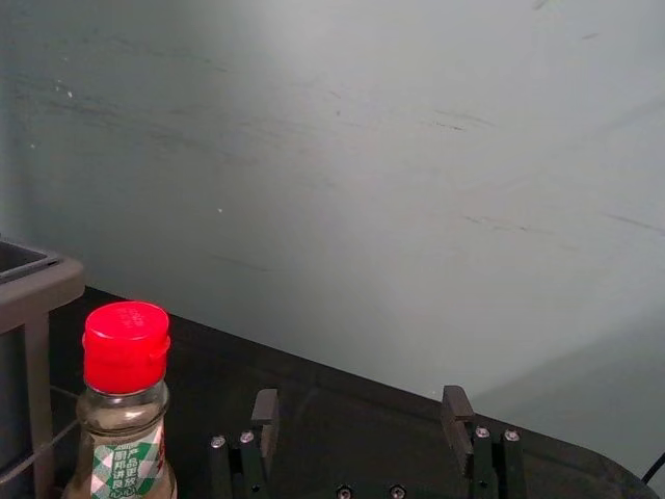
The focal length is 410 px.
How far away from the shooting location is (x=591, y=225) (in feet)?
1.98

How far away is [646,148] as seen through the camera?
22.01 inches

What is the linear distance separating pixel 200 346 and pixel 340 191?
358 mm

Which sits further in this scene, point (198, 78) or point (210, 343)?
point (198, 78)

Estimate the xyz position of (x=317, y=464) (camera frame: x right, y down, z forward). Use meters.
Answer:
(-0.011, 0.163, 0.311)

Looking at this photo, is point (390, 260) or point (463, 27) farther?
point (390, 260)

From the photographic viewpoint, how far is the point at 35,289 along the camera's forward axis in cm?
15.6

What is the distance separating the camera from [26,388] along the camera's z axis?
17.0 centimetres

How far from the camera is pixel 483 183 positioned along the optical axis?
24.47 inches

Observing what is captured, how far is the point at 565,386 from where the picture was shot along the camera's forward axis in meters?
0.69

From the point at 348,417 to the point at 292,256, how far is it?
0.40 meters

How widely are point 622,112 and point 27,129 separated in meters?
1.01

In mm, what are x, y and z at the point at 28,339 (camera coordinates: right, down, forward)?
(-122, 36, 163)

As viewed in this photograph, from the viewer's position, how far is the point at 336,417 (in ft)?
1.18

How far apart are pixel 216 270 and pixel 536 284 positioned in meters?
0.56

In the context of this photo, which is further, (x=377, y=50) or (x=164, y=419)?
(x=377, y=50)

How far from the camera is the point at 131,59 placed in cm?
69.3
